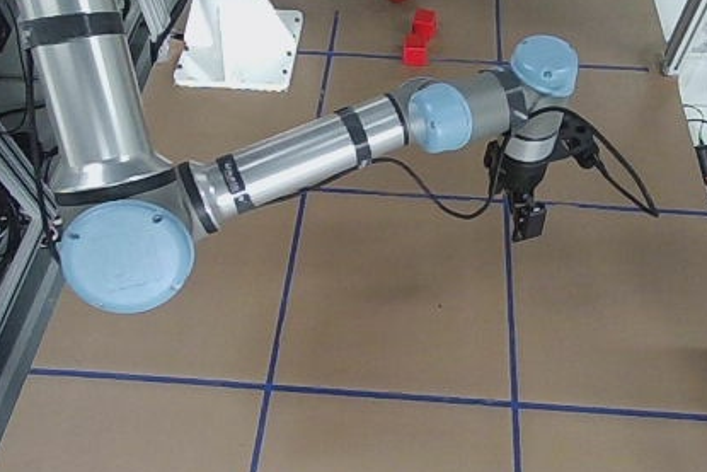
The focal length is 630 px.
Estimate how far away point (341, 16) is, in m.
1.563
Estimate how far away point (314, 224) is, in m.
1.206
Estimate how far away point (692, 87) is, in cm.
156.3
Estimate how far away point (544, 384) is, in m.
1.029
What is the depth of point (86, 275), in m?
0.586
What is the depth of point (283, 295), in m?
1.120
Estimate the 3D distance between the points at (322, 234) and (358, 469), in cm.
42.9
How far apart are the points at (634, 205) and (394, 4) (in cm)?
77.3
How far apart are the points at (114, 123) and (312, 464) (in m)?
0.607
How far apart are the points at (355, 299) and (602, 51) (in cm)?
86.8
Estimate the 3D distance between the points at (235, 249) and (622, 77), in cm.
94.4
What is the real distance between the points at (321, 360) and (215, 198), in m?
0.405
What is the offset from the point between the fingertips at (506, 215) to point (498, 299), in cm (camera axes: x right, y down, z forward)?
1.1, 14.9, 13.8
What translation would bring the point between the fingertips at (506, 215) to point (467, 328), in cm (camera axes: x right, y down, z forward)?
-4.7, 19.5, 10.7
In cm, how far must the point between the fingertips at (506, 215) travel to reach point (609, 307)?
29.2
